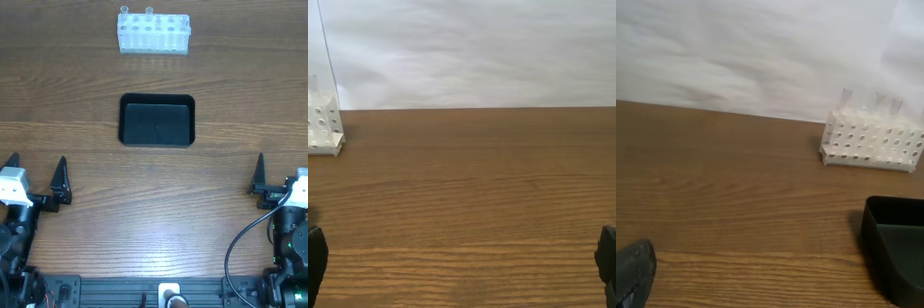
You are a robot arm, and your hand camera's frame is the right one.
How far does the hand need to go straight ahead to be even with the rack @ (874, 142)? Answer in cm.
Still 38.9 centimeters.
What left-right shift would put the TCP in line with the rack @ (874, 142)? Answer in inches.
Roughly 5.1 inches right for the rack @ (874, 142).
